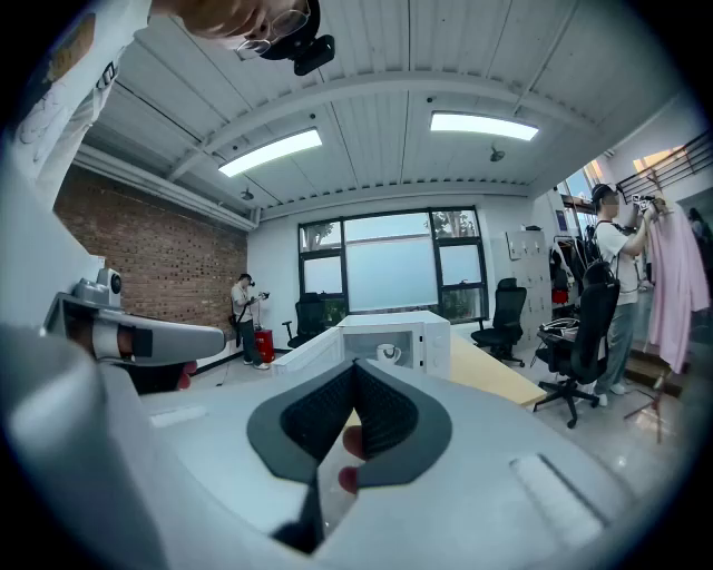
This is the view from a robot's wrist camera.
i need the depth for the cup located at [388, 355]
No need to be exact. Tell me briefly.
It's roughly 0.7m from the lens.

Not the pixel distance, the real one: how far is the cup located at [388, 355] from point [430, 343]? No need to be exact. Tell me briefly.
The distance is about 0.2m.

is point [291, 155] further away than 4m from cam
No.

Find the distance between point [372, 262] and the camera. No need to be exact. Tell me briefly.
Around 3.0m.

Determine whether point [430, 343] is positioned farther from the camera than point [306, 180].
No.

